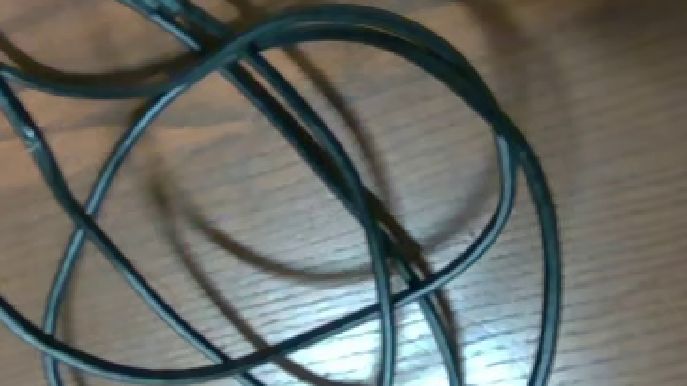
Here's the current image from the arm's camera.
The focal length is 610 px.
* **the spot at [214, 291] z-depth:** 20.7 cm
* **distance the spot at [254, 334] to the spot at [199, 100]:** 8.0 cm
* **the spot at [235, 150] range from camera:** 19.8 cm
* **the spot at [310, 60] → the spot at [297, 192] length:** 4.1 cm
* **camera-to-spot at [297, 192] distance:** 19.7 cm
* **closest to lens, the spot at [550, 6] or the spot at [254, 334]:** the spot at [550, 6]
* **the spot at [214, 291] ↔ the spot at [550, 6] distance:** 13.8 cm
